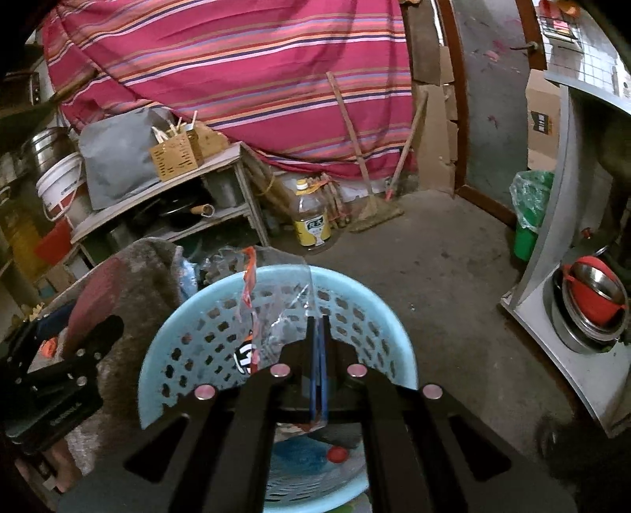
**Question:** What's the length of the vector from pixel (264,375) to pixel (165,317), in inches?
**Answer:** ~12.3 inches.

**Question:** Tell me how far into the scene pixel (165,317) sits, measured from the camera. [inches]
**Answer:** ~12.0 inches.

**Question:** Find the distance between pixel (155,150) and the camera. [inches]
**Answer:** ~24.1 inches.

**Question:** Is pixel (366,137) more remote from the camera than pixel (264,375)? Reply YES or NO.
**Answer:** YES.

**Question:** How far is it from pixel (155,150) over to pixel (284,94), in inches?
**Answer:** ~25.4 inches.

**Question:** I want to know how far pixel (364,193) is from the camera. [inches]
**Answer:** ~52.8 inches.

